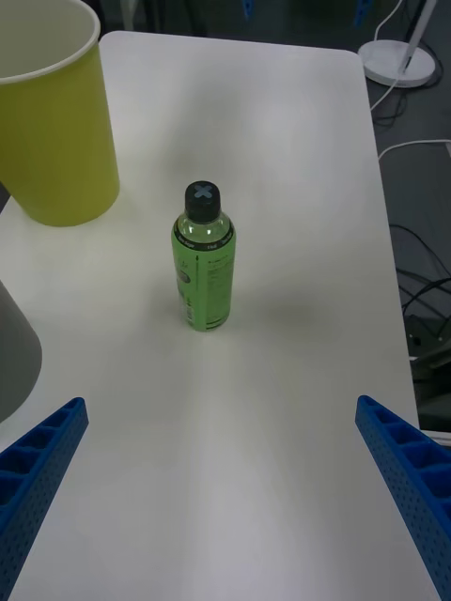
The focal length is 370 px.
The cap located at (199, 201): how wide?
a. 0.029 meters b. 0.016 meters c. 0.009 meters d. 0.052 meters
a
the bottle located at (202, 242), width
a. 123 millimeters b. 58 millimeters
b
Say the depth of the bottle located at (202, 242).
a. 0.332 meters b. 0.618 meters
a
